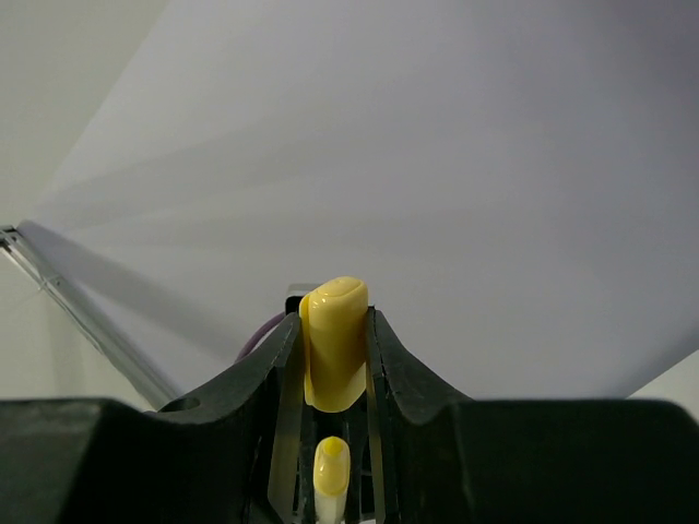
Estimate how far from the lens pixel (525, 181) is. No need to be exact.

60 centimeters or so.

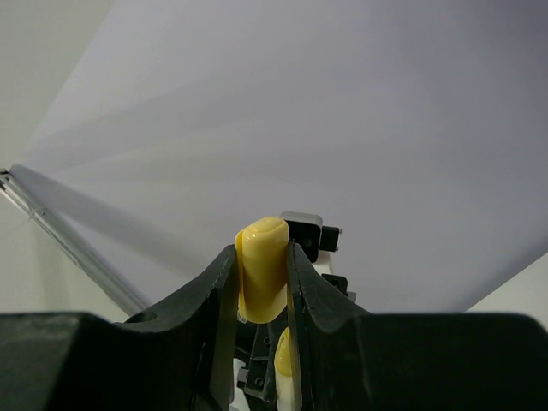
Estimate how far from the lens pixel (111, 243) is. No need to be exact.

78 centimeters or so.

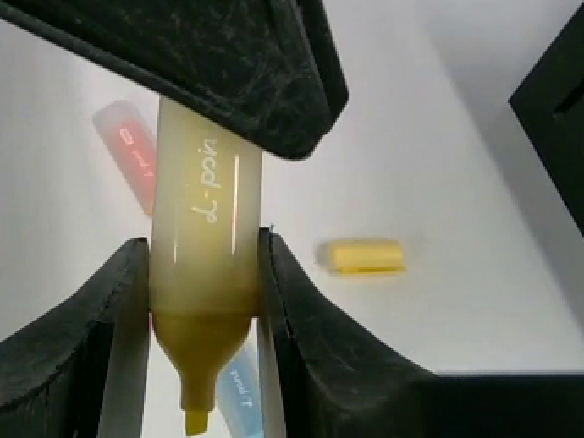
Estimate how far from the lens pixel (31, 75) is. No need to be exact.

43 centimeters or so.

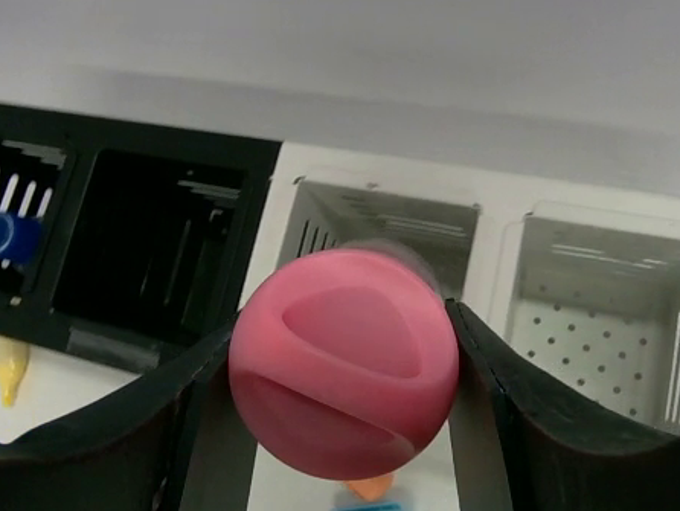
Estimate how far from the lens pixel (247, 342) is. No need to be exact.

11 centimeters or so.

